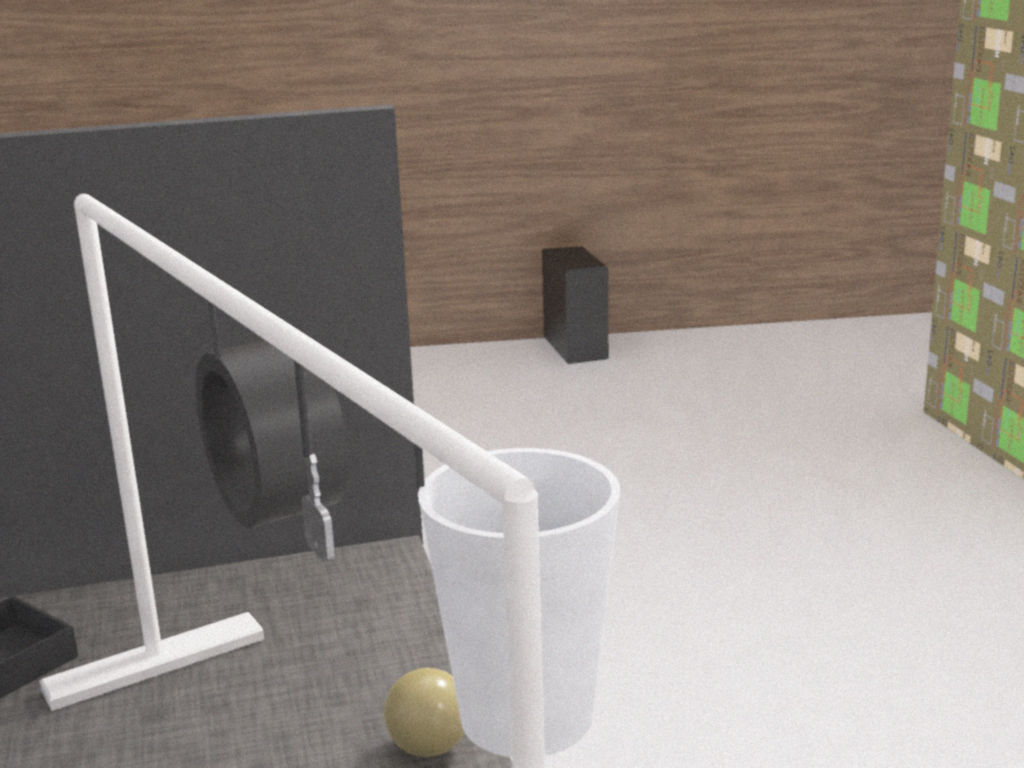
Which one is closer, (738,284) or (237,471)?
(237,471)

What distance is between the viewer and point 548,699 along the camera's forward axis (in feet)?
1.565

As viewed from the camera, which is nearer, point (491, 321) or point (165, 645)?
point (165, 645)

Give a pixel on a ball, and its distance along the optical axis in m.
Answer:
[424,713], 0.823 m

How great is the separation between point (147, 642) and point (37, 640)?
110mm

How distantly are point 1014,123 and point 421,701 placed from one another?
2186mm

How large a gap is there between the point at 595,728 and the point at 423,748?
1191 mm

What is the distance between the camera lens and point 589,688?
1.609 ft

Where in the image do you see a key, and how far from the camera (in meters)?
[317, 516], 0.585 meters

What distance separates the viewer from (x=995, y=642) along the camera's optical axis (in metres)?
2.150

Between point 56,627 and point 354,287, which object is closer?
point 56,627

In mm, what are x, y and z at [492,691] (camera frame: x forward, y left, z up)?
(477, 7, -114)

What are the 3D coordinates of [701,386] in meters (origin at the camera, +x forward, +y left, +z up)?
(3.265, -0.480, -0.006)

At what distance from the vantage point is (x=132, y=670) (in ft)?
3.076

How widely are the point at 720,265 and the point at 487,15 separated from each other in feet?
3.105

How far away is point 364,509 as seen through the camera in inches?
46.07

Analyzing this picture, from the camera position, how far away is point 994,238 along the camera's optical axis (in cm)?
270.1

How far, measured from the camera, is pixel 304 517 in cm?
60.2

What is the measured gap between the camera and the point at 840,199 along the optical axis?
11.786 feet
